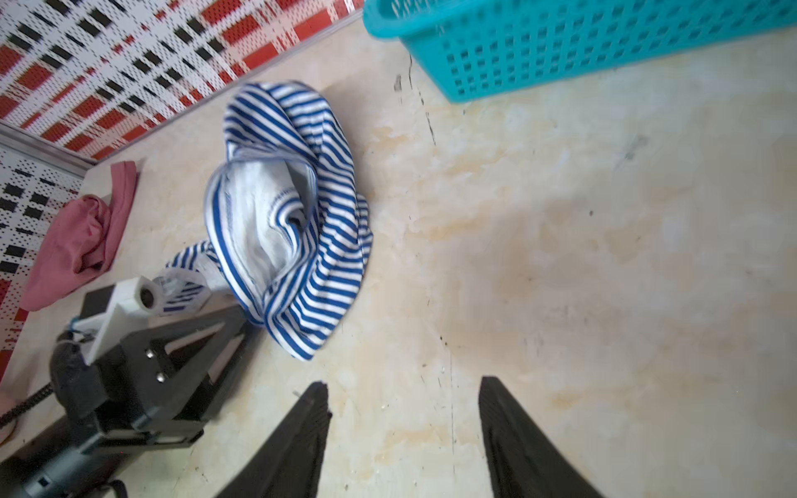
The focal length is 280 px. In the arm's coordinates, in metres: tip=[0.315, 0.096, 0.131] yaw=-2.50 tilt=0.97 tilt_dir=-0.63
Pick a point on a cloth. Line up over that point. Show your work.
Cloth: pixel (286, 247)
Spot straight below the gripper: (467, 397)
Error right in the picture ≈ -0.120 m
Error up in the picture ≈ 0.097 m
Picture right, in the arm's axes = (cos(yaw), sin(yaw)) = (cos(-2.50), sin(-2.50)) = (-0.801, -0.598)
Picture up, in the arm's axes = (-sin(yaw), cos(yaw)) = (0.598, -0.801)
Move = error right × picture right + error up × picture up = -0.120 × (-0.801, -0.598) + 0.097 × (0.598, -0.801) = (0.154, -0.006) m
Goal = tip + move = (0.315, 0.096) + (0.154, -0.006) = (0.469, 0.090) m
Distance to move = √(0.154² + (-0.006)²) = 0.154 m
Lined up before moving (within 0.02 m)? 0.154 ≥ 0.02, so no
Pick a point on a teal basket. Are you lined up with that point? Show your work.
Teal basket: pixel (488, 47)
Spot straight below the gripper: (467, 397)
Error right in the picture ≈ 0.050 m
Error up in the picture ≈ 0.220 m
Picture right, in the arm's axes = (cos(yaw), sin(yaw)) = (cos(-2.50), sin(-2.50)) = (-0.801, -0.598)
Picture up, in the arm's axes = (-sin(yaw), cos(yaw)) = (0.598, -0.801)
Move = error right × picture right + error up × picture up = 0.050 × (-0.801, -0.598) + 0.220 × (0.598, -0.801) = (0.092, -0.206) m
Goal = tip + move = (0.315, 0.096) + (0.092, -0.206) = (0.407, -0.110) m
Distance to move = √(0.092² + (-0.206)²) = 0.226 m
Lined up (within 0.02 m)? 0.226 ≥ 0.02, so no
